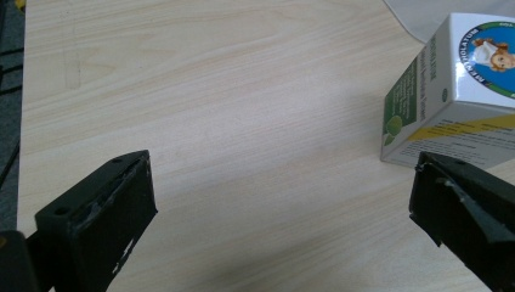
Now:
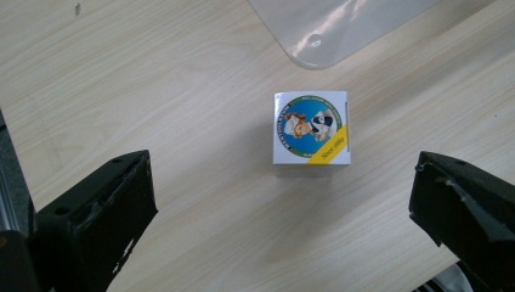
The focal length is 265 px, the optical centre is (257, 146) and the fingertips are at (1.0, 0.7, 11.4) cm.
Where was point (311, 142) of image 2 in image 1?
out of view
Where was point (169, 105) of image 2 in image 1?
[244, 46]
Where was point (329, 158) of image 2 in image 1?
out of view
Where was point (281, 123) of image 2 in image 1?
[465, 49]
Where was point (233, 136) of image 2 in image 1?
[325, 99]
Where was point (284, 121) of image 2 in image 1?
[472, 46]
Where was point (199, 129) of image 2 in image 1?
[280, 81]
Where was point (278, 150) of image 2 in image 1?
[464, 82]
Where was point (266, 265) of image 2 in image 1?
[357, 289]
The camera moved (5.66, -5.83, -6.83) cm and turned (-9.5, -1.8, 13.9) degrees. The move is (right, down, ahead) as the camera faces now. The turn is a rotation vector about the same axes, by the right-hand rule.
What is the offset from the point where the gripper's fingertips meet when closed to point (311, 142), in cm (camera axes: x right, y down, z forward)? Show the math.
Match in image 1: out of view, so can't triangulate
Estimated depth ≈ 15.2 cm
Right of the camera = (x - centre x) × depth / focal length = (311 - 257) × 15.2 / 265 = 3.1 cm
Down from the camera = (y - centre y) × depth / focal length = (142 - 146) × 15.2 / 265 = -0.2 cm
Offset = (right, down, depth) - fingertips = (3.1, -0.2, 15.2) - (1.0, 0.7, 11.4) = (2.1, -0.9, 3.8) cm
Would closing now pinch that exact spot? no
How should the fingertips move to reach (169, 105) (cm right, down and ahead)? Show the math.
Match in image 1: (244, 46)
Lens distortion: small
With the camera's turn undone = (244, 46) rotated by (9.5, 1.8, -13.9) degrees = (221, -2)
Shift in y = -2 - 105 = -107 px
Pixels from centre = -2 - 146 = -148 px
Depth = (focal length × move down - pixels from centre × move ahead) / shift = (265 × (-5.83) - (-148) × (-6.83)) / (-107) = (-1544.95 - 1010.84) / (-107) = -2555.79 / (-107) = 23.9 cm
Right of the camera = (x - centre x) × depth / focal length = (169 - 257) × 23.9 / 265 = -7.9 cm
Down from the camera = (y - centre y) × depth / focal length = (105 - 146) × 23.9 / 265 = -3.7 cm
Offset = (right, down, depth) - fingertips = (-7.9, -3.7, 23.9) - (1.0, 0.7, 11.4) = (-8.9, -4.4, 12.5) cm
Would closing now pinch that exact spot? no
